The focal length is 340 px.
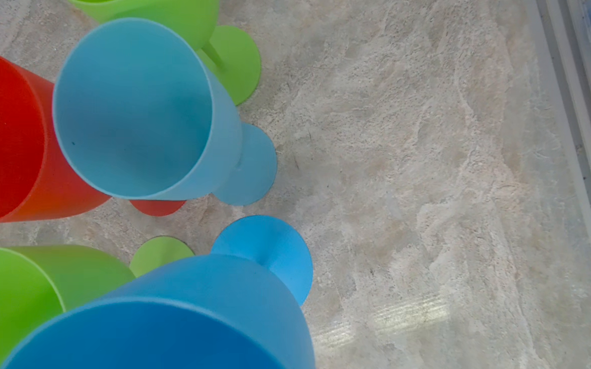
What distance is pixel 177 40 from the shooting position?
0.181m

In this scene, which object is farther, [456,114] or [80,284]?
[456,114]

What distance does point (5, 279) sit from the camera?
21.3 cm

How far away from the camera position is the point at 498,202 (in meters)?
0.299

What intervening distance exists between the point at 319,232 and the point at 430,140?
0.435 ft

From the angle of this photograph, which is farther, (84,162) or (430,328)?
(430,328)

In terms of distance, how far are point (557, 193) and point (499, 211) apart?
0.053 m

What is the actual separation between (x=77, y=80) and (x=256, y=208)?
7.02 inches

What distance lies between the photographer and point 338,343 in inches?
12.21

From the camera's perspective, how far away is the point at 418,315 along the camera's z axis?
11.83 inches

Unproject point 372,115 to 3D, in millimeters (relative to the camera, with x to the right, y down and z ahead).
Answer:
(74, -60, 326)

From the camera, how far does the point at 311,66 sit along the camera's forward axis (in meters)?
0.340

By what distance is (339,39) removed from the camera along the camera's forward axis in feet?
1.109

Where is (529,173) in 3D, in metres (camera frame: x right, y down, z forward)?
(0.215, -0.009, 0.297)

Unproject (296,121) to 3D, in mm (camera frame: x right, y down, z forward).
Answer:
(2, -55, 337)

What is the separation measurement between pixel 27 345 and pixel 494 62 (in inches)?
14.42

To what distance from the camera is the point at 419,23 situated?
327mm

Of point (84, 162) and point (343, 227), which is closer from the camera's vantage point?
point (84, 162)

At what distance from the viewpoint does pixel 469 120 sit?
1.019 ft

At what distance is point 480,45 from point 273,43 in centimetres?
19.5

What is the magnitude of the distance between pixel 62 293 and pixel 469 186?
1.026ft
